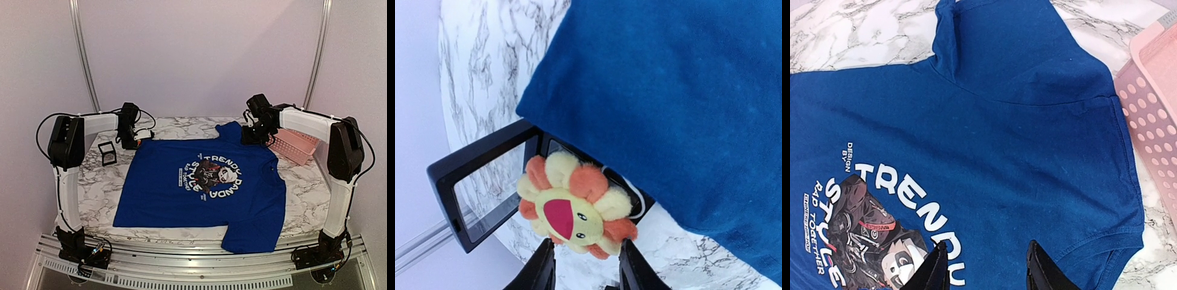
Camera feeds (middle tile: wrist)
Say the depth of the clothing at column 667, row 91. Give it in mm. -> 71 millimeters
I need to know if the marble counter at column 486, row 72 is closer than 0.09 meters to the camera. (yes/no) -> No
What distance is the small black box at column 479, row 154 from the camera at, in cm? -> 8.1 centimeters
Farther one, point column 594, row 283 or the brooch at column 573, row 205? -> Point column 594, row 283
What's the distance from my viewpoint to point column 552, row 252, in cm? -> 8.8 centimeters
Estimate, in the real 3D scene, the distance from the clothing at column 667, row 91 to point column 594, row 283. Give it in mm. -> 191 millimeters
